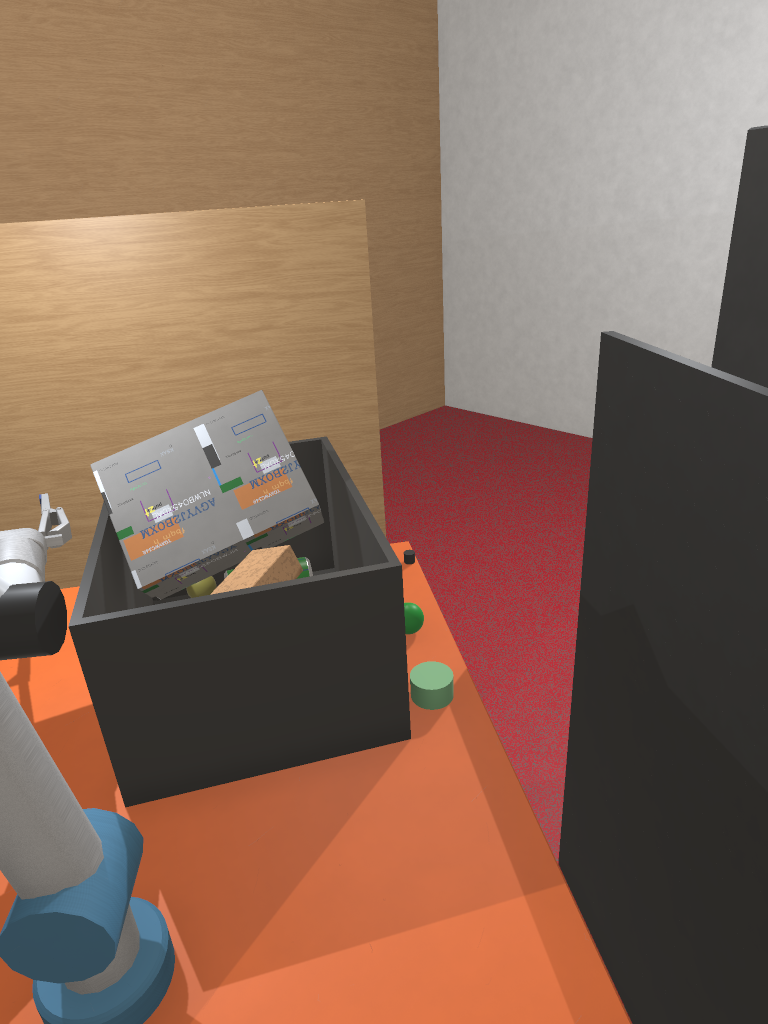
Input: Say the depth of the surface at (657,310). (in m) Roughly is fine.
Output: 3.63
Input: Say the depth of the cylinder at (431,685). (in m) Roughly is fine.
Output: 0.77
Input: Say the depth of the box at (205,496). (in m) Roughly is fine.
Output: 0.79
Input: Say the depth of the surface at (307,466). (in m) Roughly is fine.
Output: 1.00
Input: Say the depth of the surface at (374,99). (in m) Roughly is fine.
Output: 3.81
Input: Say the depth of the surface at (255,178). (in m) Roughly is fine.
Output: 3.44
